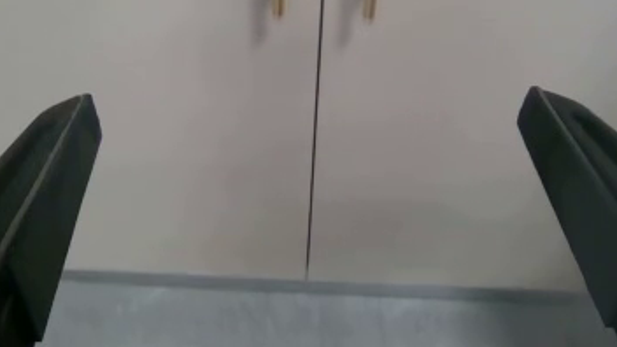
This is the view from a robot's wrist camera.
Using depth, how far is the spot at pixel x=53, y=339 from the spot at pixel x=477, y=307 in metres? No need to be exact.
Answer: 0.62m
How far apart, point to point, are the double cabinet doors at x=325, y=25 and the spot at pixel x=418, y=102 in metres? No need to be exact.
Answer: 0.11m
Would the spot at pixel x=418, y=102 be more than 1m from the camera in this shot? Return a boolean.
Answer: false
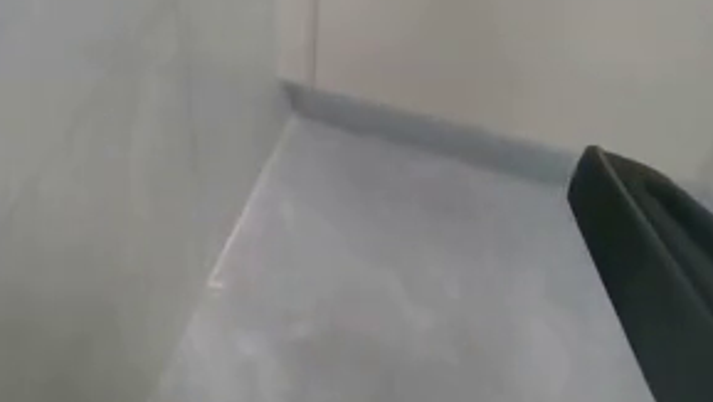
Using depth, how far is the skirting strip at x=469, y=131 from the spot at pixel x=60, y=119 in metres? No need to be exact.
Answer: 0.41m
How far apart, point to point, are the spot at pixel x=373, y=168 and the spot at pixel x=531, y=114 in metres? No need to be exact.
Answer: 0.22m
Would the skirting strip at x=469, y=131 be more than 1.9m from the camera in this shot? Return a boolean.
Answer: false
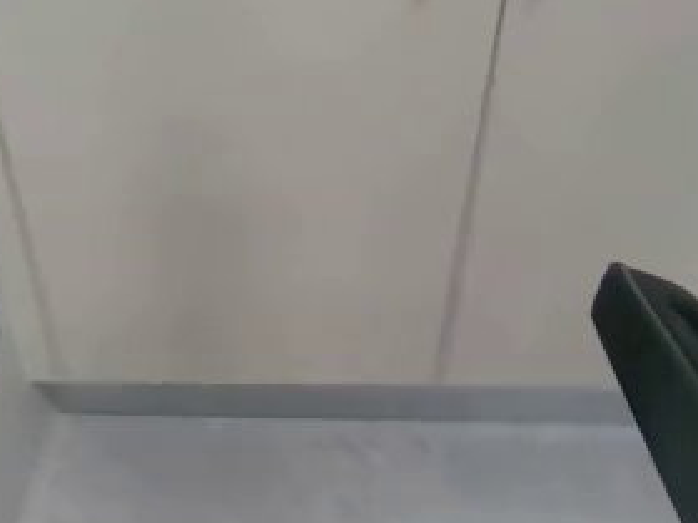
Using depth, how far is the spot at pixel x=270, y=220 from the cabinet doors at x=243, y=100 in metres? No need to be exact.
Answer: 0.10m
How far apart, point to point, are the spot at pixel x=73, y=43 and the spot at pixel x=327, y=46 in metres? No need to be exact.
Answer: 0.17m
Would the spot at pixel x=327, y=46 be more than 0.8m from the camera in this shot? Return a boolean.
Answer: false
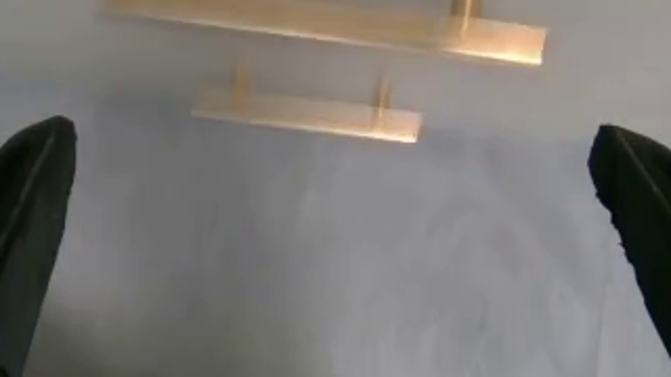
Using depth, how far is the spot at pixel x=449, y=367 from the spot at pixel x=252, y=241 in metres? No need to be exact.
Answer: 0.20m
How far apart, point to point, are the spot at pixel x=575, y=166 and the spot at pixel x=152, y=212 in metres? No need to be exact.
Answer: 0.37m
Would the spot at pixel x=575, y=166 be more than 0.5m from the camera in this shot? Return a boolean.
Answer: true
